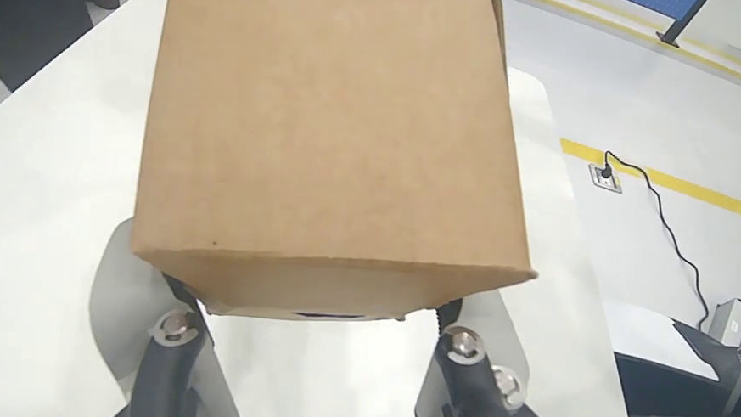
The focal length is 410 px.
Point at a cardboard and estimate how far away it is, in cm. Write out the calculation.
Pixel: (331, 163)
Edge pixels: (148, 111), (510, 116)
Apparent size = √((510 - 148)² + (116 - 111)²) = 362 px
Real size ≈ 7.7 cm
Distance from the camera = focal length × real size / apparent size = 410 × 7.7 / 362 = 8.7 cm
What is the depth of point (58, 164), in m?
0.336
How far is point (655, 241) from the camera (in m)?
1.417
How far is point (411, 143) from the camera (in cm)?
8.4
